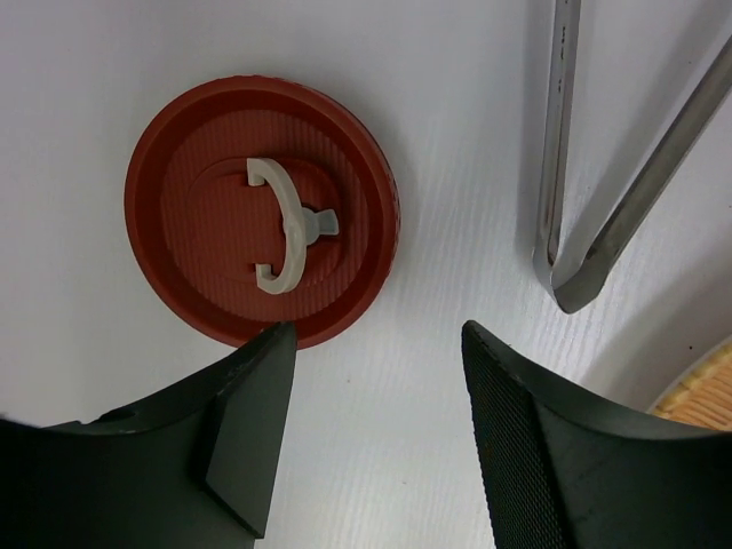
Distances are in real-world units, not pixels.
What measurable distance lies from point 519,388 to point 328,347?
138mm

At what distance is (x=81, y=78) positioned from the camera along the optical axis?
0.19 meters

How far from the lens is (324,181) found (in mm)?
176

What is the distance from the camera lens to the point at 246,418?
97 millimetres

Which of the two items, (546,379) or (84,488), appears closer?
(84,488)

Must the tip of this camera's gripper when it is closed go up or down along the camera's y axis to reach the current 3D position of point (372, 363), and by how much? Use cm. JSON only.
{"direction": "down", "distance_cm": 2.4}

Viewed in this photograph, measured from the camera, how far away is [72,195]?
208 millimetres

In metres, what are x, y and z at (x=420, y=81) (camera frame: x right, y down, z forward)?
(0.019, -0.078, 0.179)

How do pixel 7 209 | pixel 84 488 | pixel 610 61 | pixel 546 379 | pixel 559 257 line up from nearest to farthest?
pixel 84 488, pixel 546 379, pixel 610 61, pixel 559 257, pixel 7 209

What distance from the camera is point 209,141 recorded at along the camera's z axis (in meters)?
0.18

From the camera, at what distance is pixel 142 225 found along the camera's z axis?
18.9cm

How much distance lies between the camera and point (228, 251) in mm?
190

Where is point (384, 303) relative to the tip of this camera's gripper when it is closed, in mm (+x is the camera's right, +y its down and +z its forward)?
(5, -6, 59)

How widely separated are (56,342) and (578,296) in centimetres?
25.8

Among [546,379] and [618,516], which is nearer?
[618,516]

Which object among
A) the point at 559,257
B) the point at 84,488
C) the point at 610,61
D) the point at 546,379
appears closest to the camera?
the point at 84,488

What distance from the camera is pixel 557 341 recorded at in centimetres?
20.5

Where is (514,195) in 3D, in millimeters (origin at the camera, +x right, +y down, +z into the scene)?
(60, -34, 188)

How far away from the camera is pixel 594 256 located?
18.8 cm

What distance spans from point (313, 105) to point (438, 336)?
0.12 meters

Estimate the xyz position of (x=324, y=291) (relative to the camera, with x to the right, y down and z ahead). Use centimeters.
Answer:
(-2.1, 0.7, 19.5)

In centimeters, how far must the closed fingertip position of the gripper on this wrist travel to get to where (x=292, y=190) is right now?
5.9

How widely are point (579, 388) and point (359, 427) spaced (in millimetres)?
156

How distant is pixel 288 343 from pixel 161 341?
118mm

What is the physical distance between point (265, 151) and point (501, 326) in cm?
12.9

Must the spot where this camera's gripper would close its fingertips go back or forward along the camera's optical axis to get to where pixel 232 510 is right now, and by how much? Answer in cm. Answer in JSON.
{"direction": "back", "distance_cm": 6.1}

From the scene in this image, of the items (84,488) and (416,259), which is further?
(416,259)
